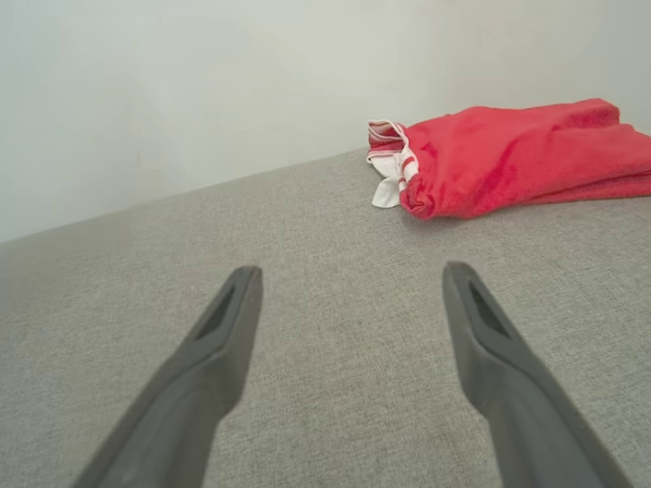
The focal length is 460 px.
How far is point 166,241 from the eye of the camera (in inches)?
14.06

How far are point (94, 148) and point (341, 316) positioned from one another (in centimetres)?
48.3

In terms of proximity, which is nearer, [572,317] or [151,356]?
[572,317]

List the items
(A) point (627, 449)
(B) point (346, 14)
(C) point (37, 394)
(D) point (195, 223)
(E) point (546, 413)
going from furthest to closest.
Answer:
(B) point (346, 14), (D) point (195, 223), (C) point (37, 394), (A) point (627, 449), (E) point (546, 413)

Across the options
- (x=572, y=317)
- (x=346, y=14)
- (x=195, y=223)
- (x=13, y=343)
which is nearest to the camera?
(x=572, y=317)

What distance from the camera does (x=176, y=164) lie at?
2.022 ft

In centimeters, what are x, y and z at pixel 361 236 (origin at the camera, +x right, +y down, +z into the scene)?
(2.4, -0.6, 30.8)

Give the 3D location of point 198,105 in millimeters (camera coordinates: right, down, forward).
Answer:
(-157, -172, 587)

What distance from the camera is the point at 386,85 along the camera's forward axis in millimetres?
606

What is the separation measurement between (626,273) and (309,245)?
0.635 feet

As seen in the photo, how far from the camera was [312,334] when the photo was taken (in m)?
0.240

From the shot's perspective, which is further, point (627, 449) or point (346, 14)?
point (346, 14)

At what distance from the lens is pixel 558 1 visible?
0.585m

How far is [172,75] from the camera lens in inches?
22.30

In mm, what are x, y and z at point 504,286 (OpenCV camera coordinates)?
(99, 23, 241)

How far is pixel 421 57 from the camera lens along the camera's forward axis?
0.596 m

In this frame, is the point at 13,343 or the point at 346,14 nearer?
the point at 13,343

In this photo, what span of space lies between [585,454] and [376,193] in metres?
0.284

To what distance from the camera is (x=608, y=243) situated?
255 millimetres

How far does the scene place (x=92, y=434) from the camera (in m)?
0.214

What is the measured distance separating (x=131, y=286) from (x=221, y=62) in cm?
35.9

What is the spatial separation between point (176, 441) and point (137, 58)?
57.8cm

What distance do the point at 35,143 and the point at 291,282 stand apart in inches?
18.56
